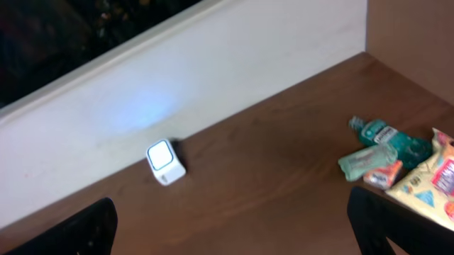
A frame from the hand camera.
[request] The snack bag or the teal bottle, farther from camera?
[reply] The teal bottle.
[request] need width of the small pouch
[reply] Approx. 2.1 inches.
[request] Could you tell me how long the small pouch is in the real world?
[reply] Approx. 5.0 inches.
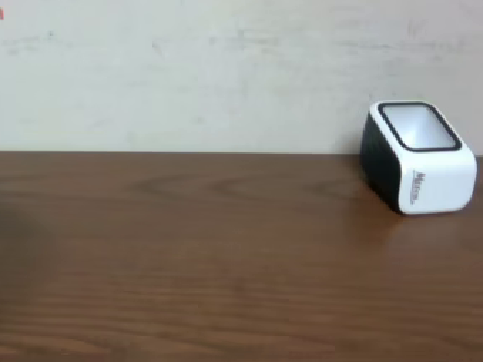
[request] need width of the scanner
[reply] Approx. 4.7 inches.
